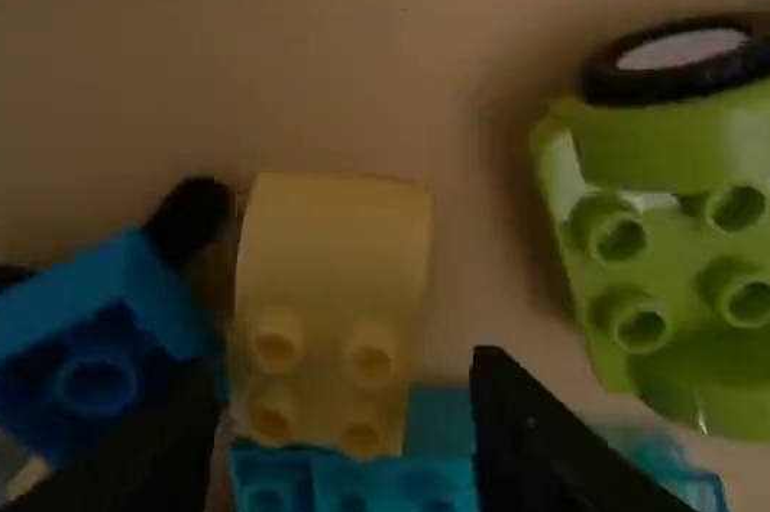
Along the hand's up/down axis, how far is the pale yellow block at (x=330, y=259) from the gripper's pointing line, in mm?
20 up

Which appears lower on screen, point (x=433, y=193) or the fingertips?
the fingertips

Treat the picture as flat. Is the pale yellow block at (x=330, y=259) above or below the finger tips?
above

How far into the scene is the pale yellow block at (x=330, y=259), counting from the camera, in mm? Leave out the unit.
92

